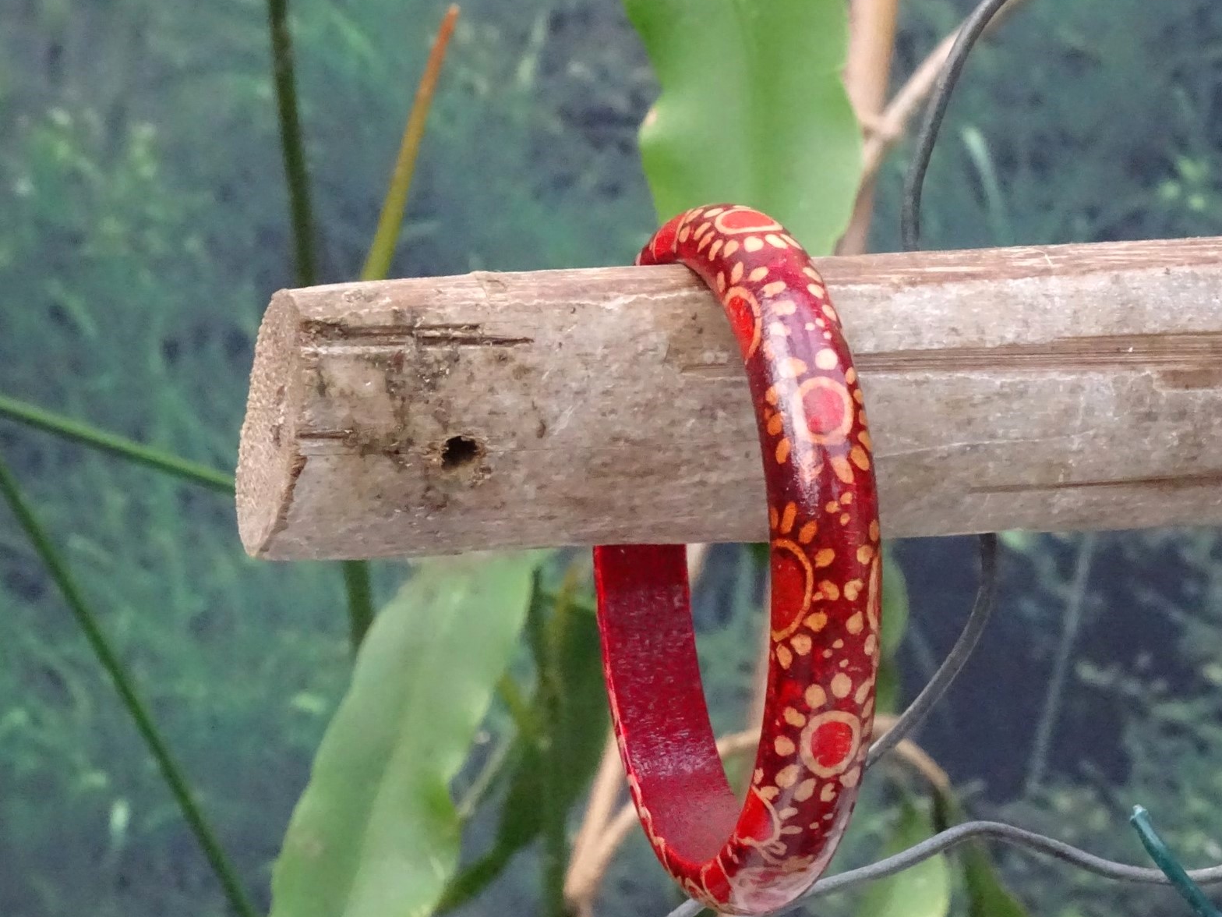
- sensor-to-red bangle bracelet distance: 0.20 meters
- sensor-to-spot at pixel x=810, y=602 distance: 0.20 meters
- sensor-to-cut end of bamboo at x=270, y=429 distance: 0.22 meters
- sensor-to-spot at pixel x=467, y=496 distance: 0.22 meters
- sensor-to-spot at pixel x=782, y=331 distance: 0.21 meters
